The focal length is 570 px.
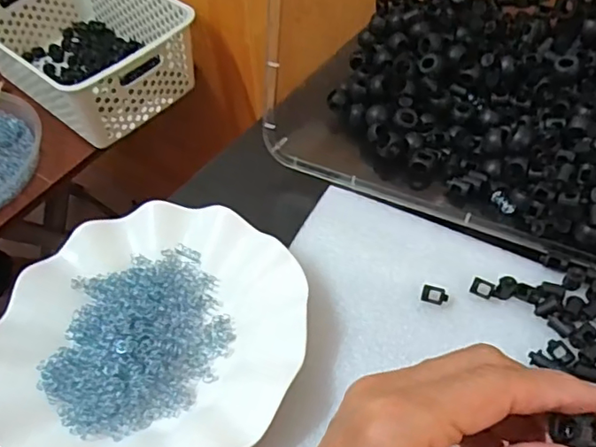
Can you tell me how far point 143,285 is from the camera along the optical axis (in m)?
0.34

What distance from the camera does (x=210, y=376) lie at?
1.023ft

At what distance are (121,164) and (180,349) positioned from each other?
1084mm

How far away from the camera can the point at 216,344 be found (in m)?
0.32

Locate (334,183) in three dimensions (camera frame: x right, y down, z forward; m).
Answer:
(0.024, -0.027, 0.399)

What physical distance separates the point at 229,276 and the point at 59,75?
655 mm

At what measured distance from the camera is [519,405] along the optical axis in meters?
0.20

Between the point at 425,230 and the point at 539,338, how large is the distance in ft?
0.31

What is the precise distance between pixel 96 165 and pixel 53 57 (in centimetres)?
42.6

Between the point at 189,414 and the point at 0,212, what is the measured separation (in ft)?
1.69

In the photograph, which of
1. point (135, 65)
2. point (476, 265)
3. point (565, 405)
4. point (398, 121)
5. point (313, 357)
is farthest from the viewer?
point (135, 65)

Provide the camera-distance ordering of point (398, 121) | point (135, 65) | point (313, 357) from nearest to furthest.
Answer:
point (313, 357)
point (398, 121)
point (135, 65)

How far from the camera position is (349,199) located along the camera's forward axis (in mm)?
391

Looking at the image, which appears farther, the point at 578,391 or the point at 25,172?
the point at 25,172

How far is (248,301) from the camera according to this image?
1.103ft

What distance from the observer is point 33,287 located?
345 millimetres

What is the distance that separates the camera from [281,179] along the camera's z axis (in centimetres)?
41.3

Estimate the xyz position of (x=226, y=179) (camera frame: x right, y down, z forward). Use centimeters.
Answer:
(-5.4, -3.3, 42.8)

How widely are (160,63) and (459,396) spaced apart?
0.65m

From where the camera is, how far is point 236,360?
31.7cm

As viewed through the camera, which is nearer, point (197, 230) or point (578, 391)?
point (578, 391)

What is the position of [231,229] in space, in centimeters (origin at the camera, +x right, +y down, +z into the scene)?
(-4.2, 0.4, 35.8)

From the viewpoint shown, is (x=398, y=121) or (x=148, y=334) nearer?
(x=148, y=334)
